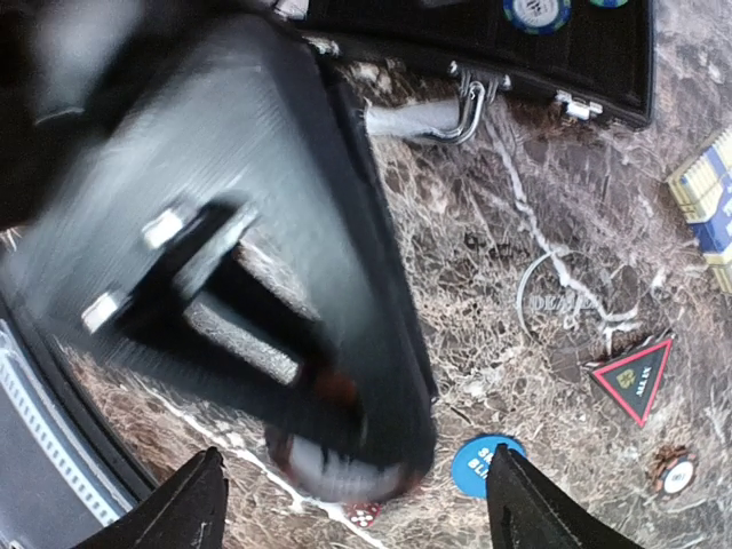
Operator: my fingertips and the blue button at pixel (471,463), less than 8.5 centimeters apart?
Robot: No.
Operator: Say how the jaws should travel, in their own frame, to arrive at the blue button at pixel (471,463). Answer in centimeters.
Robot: Right: 7.3 centimeters, down: 11.5 centimeters, forward: 8.6 centimeters.
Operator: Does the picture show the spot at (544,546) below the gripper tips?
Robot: Yes.
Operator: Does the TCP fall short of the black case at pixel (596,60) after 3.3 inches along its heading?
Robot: Yes.
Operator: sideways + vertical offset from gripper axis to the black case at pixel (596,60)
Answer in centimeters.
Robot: Right: 14.5 centimeters, up: 12.6 centimeters.
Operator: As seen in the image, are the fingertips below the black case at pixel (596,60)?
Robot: Yes.
